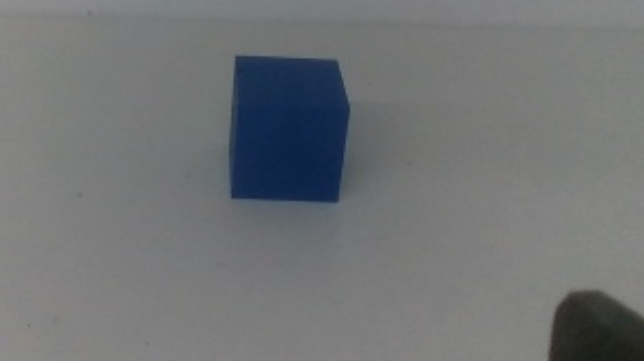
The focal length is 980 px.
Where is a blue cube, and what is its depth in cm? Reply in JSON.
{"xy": [288, 122], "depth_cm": 43.8}
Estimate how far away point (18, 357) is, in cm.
36.5
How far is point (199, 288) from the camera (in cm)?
40.4
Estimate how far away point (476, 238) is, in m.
0.442
